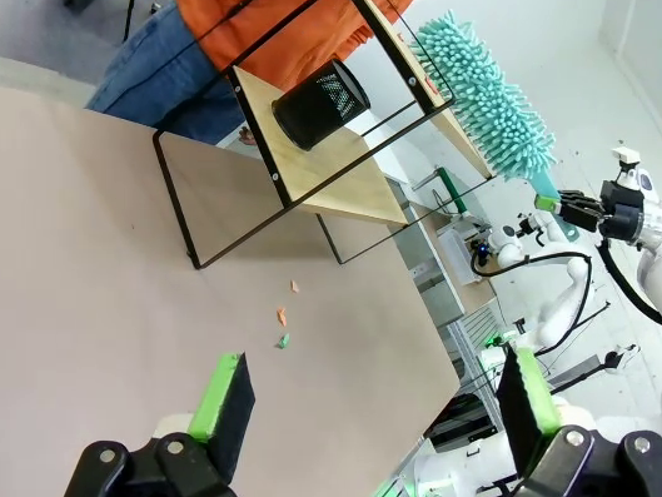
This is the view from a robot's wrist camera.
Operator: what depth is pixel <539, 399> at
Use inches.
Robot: approx. 4.5 inches
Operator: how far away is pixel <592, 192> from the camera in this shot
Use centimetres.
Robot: approx. 312.5 centimetres
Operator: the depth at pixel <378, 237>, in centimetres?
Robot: approx. 117.4 centimetres
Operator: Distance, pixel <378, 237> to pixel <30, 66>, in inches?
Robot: approx. 60.5 inches
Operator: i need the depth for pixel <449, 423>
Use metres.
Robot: approx. 2.195 metres
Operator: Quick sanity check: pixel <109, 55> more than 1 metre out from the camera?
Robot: yes
